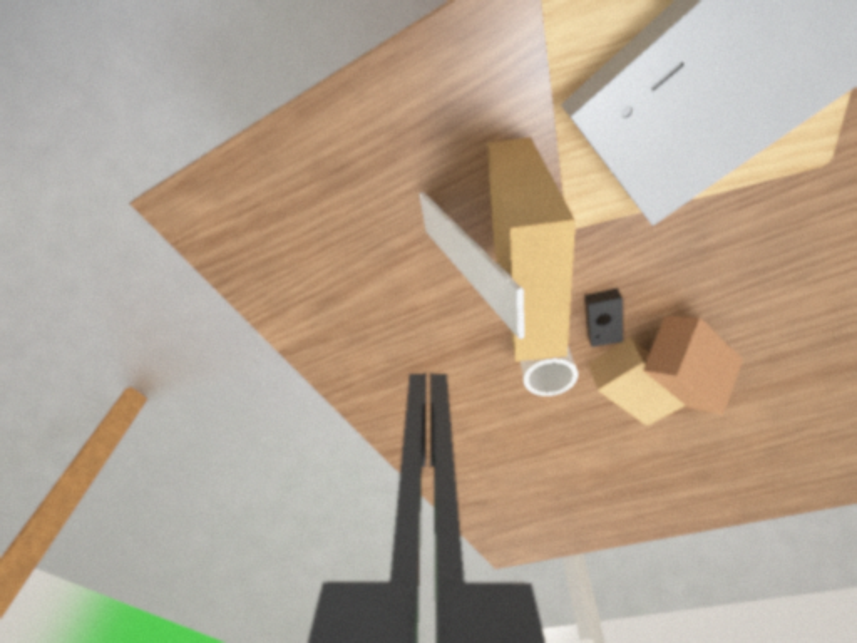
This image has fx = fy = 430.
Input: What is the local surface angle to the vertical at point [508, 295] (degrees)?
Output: about 22°
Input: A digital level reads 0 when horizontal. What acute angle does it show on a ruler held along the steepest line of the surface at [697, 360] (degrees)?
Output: about 45°
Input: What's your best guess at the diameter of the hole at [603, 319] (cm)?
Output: about 2.0 centimetres
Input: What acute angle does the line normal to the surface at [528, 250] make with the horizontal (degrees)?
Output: about 90°
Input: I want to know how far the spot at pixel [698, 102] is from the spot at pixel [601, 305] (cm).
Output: about 23.3 centimetres
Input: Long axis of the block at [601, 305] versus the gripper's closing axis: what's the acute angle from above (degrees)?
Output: about 74°
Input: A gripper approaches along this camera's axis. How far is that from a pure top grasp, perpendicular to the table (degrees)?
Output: about 39°
